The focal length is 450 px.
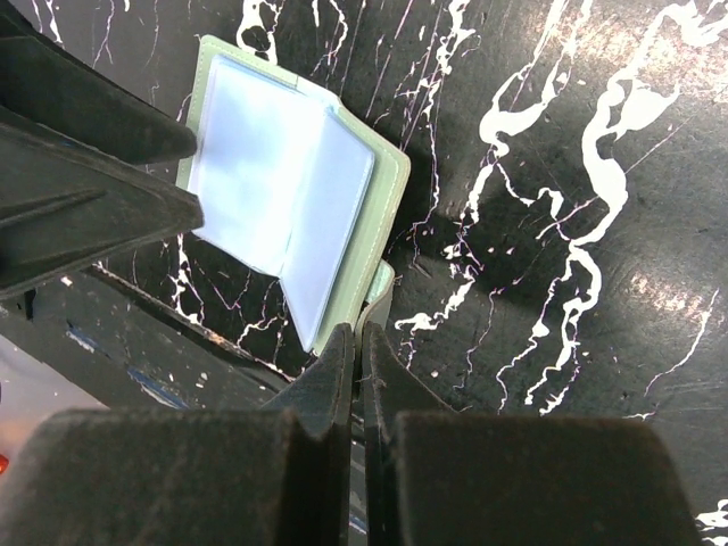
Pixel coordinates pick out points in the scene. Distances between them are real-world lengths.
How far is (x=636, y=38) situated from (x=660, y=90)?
0.066ft

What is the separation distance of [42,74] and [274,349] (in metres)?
0.179

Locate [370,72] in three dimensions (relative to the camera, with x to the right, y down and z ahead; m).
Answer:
(0.003, -0.092, 0.199)

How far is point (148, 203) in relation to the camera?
6.28 inches

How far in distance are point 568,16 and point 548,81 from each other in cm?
2.2

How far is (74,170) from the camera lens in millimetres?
144

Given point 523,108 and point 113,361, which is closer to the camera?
point 523,108

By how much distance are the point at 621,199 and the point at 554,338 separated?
0.218ft

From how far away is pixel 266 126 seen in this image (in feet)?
0.717

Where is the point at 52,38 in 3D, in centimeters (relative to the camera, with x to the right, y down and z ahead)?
(-19.5, -15.0, 27.6)

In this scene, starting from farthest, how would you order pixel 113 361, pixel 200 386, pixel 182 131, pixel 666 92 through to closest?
pixel 113 361 → pixel 200 386 → pixel 182 131 → pixel 666 92

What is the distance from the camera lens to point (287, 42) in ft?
0.694

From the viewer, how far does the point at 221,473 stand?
3.1cm

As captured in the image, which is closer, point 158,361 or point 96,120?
point 96,120

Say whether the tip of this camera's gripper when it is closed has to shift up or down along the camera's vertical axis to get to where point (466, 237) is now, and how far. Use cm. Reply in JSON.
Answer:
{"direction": "up", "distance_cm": 3.8}

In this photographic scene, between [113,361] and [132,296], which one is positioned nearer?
[132,296]

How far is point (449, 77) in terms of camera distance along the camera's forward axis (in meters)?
0.186

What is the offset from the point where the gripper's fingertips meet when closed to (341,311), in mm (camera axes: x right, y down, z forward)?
(-8, -6, 34)

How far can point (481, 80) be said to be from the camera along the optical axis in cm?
18.1

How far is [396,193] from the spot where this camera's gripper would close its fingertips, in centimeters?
5.1

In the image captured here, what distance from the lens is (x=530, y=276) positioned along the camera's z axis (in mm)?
198

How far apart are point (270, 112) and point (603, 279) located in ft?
0.556

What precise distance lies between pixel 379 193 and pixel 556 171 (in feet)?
0.251

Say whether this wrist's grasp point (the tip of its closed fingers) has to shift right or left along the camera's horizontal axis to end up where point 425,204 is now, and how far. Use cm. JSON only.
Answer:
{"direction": "right", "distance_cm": 3.0}

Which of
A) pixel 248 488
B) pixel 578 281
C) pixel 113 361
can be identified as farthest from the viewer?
pixel 113 361

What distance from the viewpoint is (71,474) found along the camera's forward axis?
31 mm

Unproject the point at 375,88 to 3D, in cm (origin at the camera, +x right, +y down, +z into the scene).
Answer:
(0.5, -8.5, 20.1)
